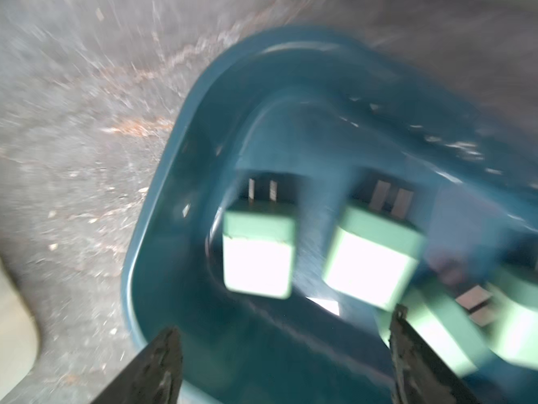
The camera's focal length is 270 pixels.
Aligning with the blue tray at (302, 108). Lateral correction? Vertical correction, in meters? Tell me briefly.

Roughly 0.010m to the right and 0.060m up.

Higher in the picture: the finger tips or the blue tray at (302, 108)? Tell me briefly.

The blue tray at (302, 108) is higher in the picture.

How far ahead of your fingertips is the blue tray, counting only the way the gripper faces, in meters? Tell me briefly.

0.105m forward.

